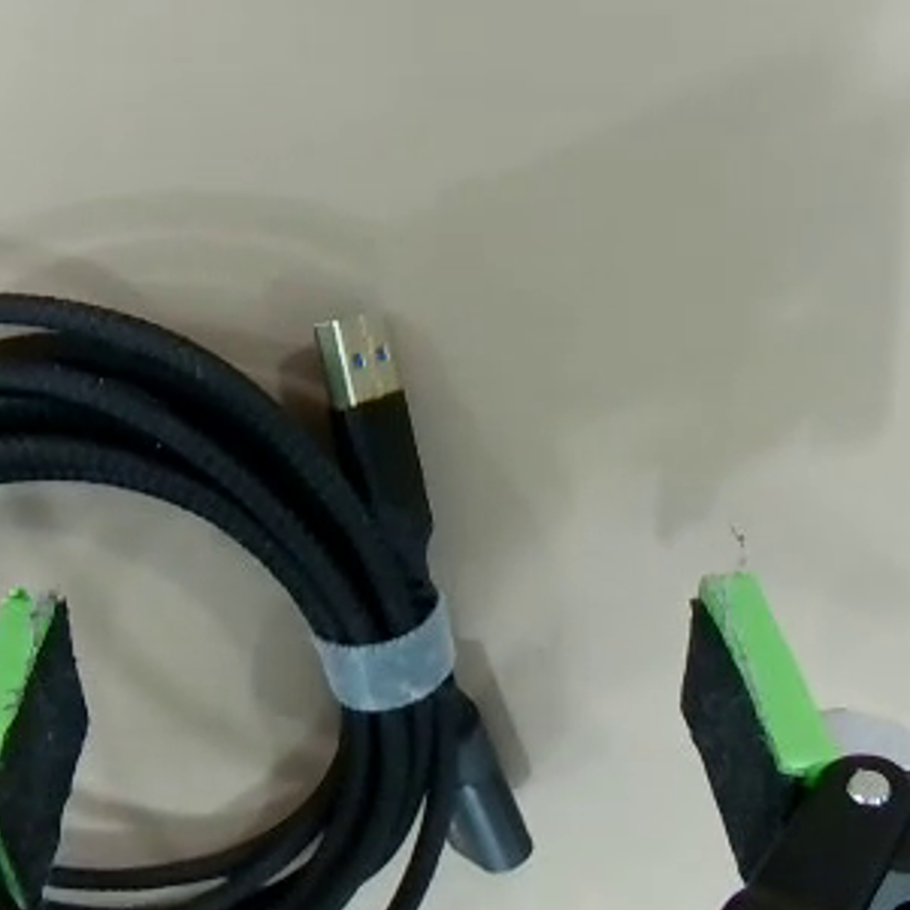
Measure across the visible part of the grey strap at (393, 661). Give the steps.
Physical size ≈ 1.9 cm
Edges: (327, 681), (452, 645)
Size in pixels = √((452 − 327)² + (681 − 645)²) = 130 px
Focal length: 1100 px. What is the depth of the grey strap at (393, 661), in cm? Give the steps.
Distance = focal length × physical size ÷ size in pixels = 1100 × 1.9 ÷ 130 = 16.1 cm
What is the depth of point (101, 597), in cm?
16.9
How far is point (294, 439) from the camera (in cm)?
14.5
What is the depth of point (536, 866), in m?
0.186
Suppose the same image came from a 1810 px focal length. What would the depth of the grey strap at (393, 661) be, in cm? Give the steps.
Distance = focal length × physical size ÷ size in pixels = 1810 × 1.9 ÷ 130 = 26.5 cm
